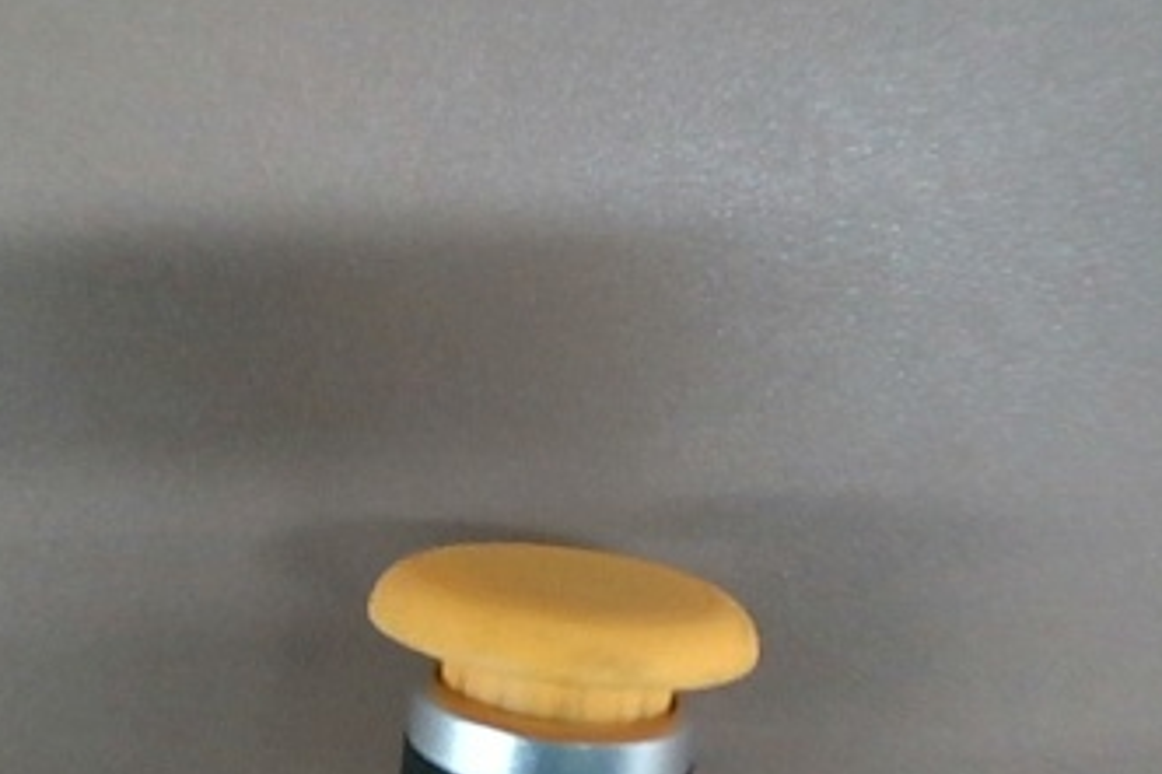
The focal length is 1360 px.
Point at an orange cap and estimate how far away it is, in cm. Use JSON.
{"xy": [561, 632], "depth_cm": 13.5}
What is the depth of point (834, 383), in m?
0.161
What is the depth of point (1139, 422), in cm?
16.3
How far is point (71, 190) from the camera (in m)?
0.155
